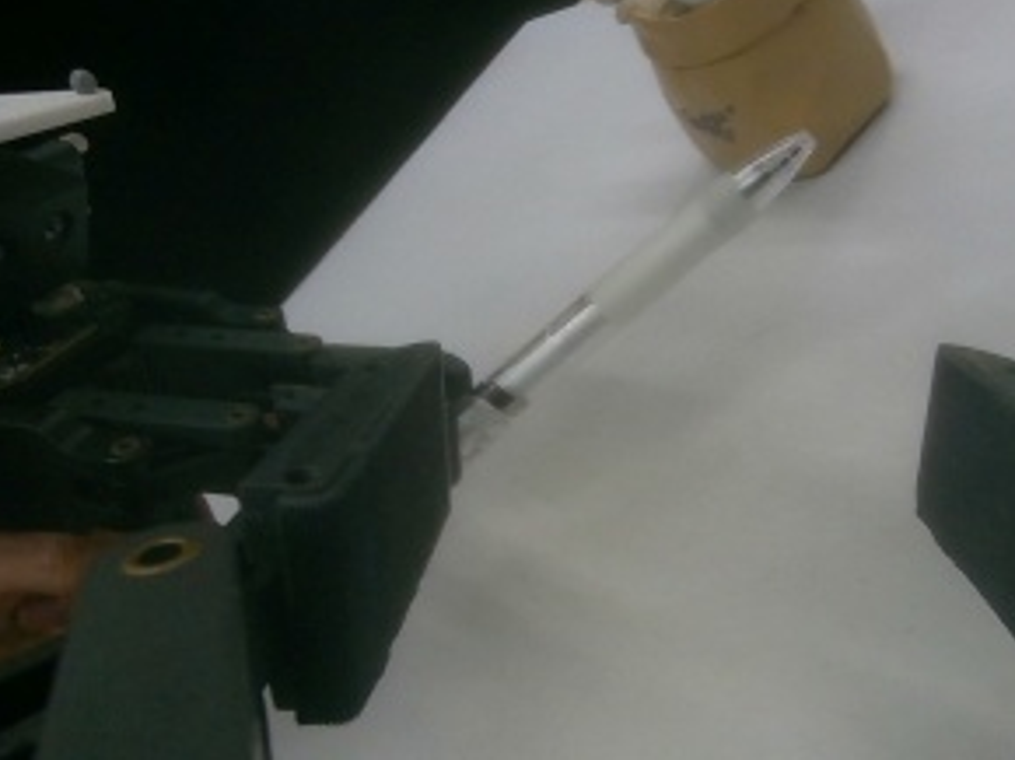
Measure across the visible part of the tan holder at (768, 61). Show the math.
Real size ≈ 7.4 cm
Edges: (665, 96), (862, 7)
Size in the image = √((862 − 665)² + (96 − 7)²) = 216 px
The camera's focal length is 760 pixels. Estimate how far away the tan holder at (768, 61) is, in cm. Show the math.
Distance = focal length × real size / size in the image = 760 × 7.4 / 216 = 26.0 cm
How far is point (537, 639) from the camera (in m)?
0.216
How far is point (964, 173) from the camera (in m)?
0.237
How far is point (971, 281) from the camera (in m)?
0.209
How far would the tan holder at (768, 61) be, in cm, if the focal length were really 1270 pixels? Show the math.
Distance = focal length × real size / size in the image = 1270 × 7.4 / 216 = 43.5 cm
